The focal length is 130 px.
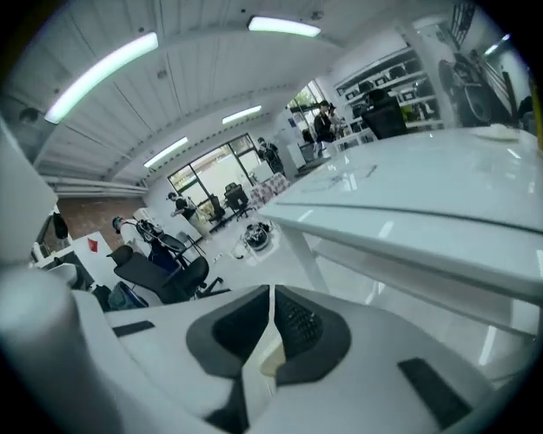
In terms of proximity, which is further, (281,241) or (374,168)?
(281,241)

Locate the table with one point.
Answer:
[443, 221]

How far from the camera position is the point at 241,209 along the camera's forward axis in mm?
3767

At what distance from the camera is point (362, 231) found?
0.430ft

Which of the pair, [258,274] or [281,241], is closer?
[258,274]

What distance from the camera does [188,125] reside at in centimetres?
248.3

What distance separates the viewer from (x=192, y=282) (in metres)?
1.03

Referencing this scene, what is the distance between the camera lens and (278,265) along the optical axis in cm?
139.4

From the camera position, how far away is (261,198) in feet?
6.86

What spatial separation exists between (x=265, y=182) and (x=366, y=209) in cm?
191.1

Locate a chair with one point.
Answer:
[155, 273]

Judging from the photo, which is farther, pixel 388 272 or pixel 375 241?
pixel 388 272

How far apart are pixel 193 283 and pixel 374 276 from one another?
1.34 meters

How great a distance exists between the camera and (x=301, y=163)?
17.577 feet

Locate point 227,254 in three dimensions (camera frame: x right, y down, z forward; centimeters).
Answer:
(-80.6, 68.7, 226.3)

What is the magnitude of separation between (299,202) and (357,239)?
178 millimetres

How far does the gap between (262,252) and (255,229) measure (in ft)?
1.61

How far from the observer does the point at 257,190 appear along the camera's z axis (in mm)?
2030

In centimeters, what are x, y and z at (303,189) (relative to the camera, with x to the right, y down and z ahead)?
(9.1, -7.8, 36.1)
